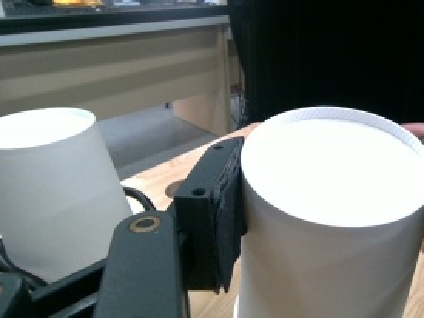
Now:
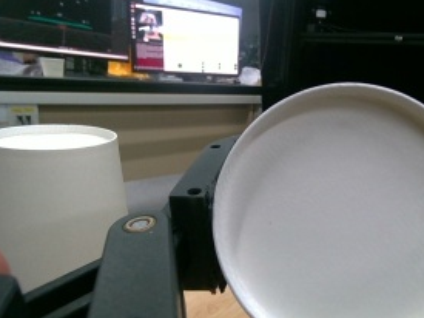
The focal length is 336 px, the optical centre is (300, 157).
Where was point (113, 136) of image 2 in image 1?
[91, 116]
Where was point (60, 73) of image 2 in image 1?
[0, 9]
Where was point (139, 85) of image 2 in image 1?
[95, 18]
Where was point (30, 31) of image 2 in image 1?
out of view
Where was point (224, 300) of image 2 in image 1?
hidden
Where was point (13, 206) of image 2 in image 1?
[21, 194]
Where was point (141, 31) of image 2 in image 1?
out of view
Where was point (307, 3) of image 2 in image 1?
out of view
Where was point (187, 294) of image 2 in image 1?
hidden
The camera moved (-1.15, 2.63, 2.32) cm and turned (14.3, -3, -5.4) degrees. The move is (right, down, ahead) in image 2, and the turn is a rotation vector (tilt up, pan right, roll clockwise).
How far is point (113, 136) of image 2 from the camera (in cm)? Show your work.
In image 1: (91, 116)
Lens distortion: small
Corrected for the turn = (91, 116) rotated by (-14.3, 3, 5.4) degrees = (117, 182)
Disparity in y = 182 - 136 = 46 px
Pixels from centre = 182 - 157 = 25 px
Depth = (focal length × move down - pixels from centre × move ahead) / disparity = (336 × 2.63 - 25 × 2.32) / 46 = (883.68 - 58) / 46 = 825.68 / 46 = 17.9 cm
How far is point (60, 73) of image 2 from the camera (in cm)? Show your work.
In image 1: (0, 9)
Lens distortion: small
Corrected for the turn = (0, 9) rotated by (-14.3, 3, 5.4) degrees = (61, 82)
Disparity in y = 82 - 73 = 9 px, too small to triangulate
Depth by eye ≈ 123.6 cm
